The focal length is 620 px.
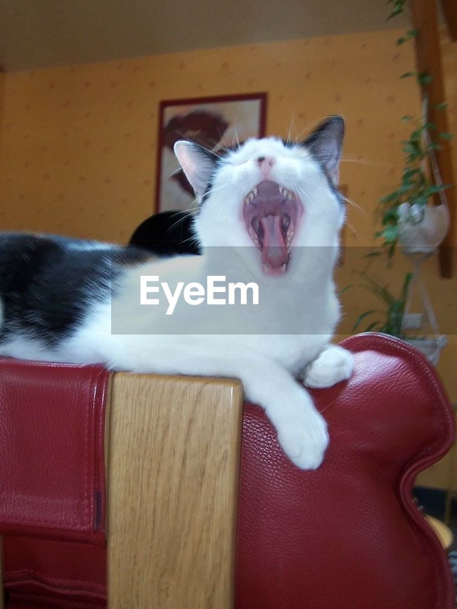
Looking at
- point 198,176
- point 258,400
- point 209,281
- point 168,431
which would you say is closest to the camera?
point 168,431

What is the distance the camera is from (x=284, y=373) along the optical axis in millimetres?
713

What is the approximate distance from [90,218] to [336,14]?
1.79 metres

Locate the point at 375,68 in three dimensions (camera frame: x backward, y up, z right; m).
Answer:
(-3.09, 1.18, 0.73)

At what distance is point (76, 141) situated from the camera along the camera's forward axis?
381 cm

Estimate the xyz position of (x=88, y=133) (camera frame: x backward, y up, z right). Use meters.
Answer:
(-3.77, 1.06, -0.87)

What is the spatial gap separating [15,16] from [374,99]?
2.17 m

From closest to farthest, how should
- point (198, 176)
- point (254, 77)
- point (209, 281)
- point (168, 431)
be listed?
1. point (168, 431)
2. point (209, 281)
3. point (198, 176)
4. point (254, 77)

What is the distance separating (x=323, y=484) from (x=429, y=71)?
247cm

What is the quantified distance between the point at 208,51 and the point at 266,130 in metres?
0.61

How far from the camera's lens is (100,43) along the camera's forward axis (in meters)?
3.62

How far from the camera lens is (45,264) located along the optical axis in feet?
3.28

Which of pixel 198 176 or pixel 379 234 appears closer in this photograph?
pixel 198 176

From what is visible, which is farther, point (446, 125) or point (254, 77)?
point (254, 77)

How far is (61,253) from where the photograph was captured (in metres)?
1.03

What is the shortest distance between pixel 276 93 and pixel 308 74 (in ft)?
0.64

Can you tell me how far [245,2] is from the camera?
3.13m

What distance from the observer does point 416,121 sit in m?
2.89

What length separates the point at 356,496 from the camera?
0.52m

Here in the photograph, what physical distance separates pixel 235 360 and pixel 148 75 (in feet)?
10.6

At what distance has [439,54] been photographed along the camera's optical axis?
8.64 feet

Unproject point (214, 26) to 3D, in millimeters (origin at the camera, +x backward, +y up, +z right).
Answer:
(-3321, 1512, -77)

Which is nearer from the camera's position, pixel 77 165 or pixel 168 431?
pixel 168 431
